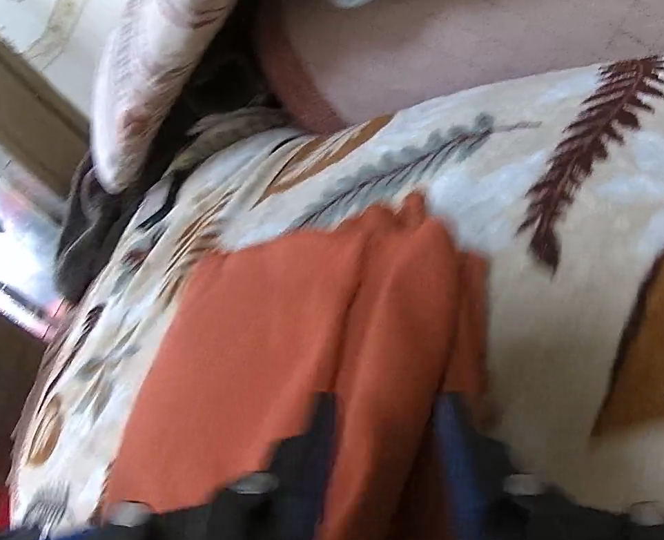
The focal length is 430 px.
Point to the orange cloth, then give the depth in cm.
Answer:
(268, 337), 22.5 cm

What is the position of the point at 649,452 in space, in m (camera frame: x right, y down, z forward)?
(0.115, 0.067, 0.113)

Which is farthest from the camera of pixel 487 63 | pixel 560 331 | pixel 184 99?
pixel 184 99

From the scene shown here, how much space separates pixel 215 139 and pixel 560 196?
0.480 meters

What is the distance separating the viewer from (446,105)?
341 mm

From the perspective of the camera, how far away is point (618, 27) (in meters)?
0.243

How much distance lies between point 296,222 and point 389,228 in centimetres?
14.9

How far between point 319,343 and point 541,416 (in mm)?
103

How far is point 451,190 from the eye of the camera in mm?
260

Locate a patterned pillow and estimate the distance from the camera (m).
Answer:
(185, 12), 0.287 m

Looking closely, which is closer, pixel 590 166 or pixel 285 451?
pixel 285 451

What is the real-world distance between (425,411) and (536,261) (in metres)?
0.097

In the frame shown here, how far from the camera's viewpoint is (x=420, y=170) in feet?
0.979

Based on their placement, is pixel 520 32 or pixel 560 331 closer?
pixel 560 331

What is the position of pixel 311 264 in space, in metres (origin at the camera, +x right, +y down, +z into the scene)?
(-0.011, -0.003, 0.238)

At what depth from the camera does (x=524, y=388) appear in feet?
0.537

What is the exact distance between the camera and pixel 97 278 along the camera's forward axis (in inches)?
27.73

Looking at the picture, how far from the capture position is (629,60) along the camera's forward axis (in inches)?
9.57

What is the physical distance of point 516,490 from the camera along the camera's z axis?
0.067 m
